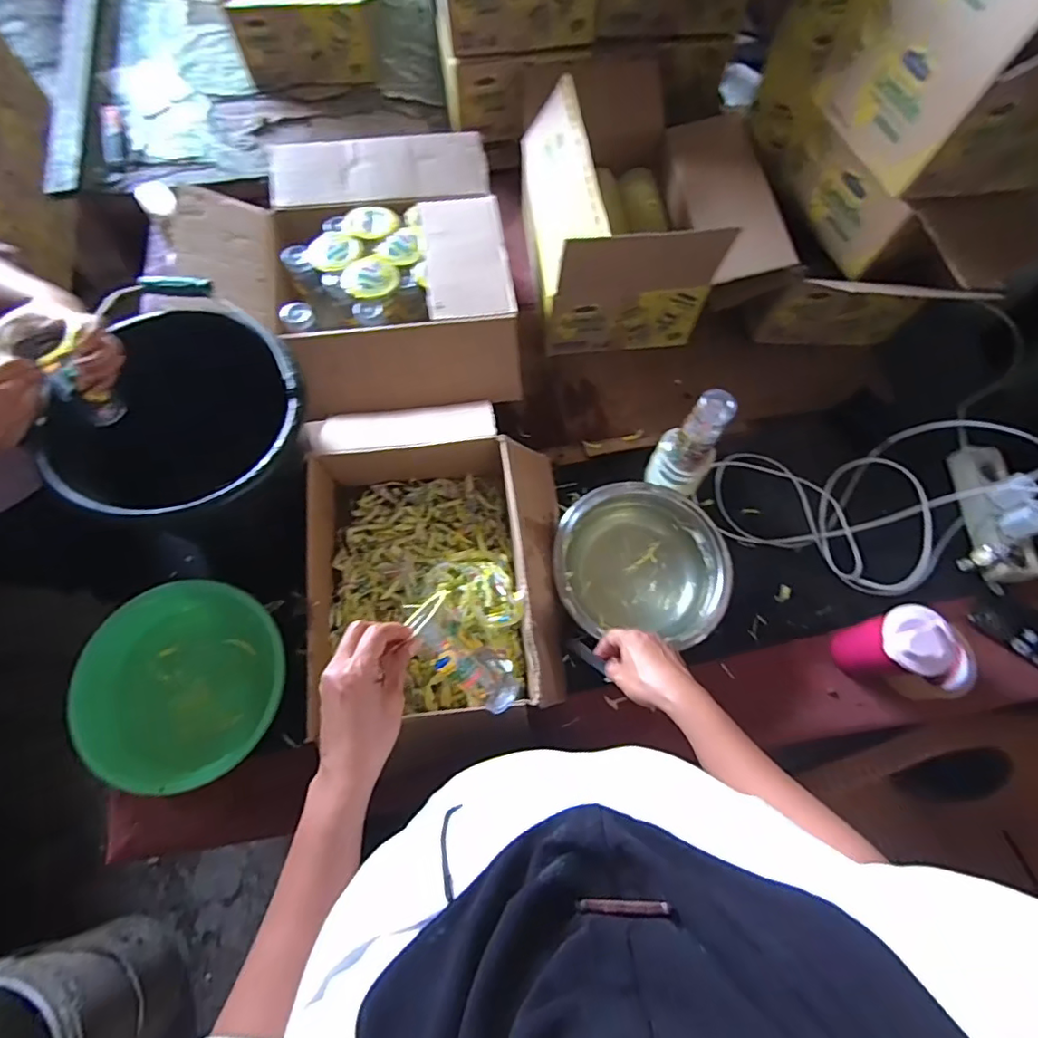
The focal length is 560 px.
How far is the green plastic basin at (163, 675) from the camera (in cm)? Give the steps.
Edge pixels: (68, 687), (284, 687)
Physical size ≈ 26.5 cm
Apparent size = 284 - 68 = 216 px
Depth = focal length × physical size / apparent size = 560 × 26.5 / 216 = 68.7 cm
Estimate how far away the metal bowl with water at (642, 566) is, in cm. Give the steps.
Edge pixels: (553, 566), (732, 566)
Physical size ≈ 24.6 cm
Apparent size = 732 - 553 = 179 px
Depth = focal length × physical size / apparent size = 560 × 24.6 / 179 = 77.0 cm
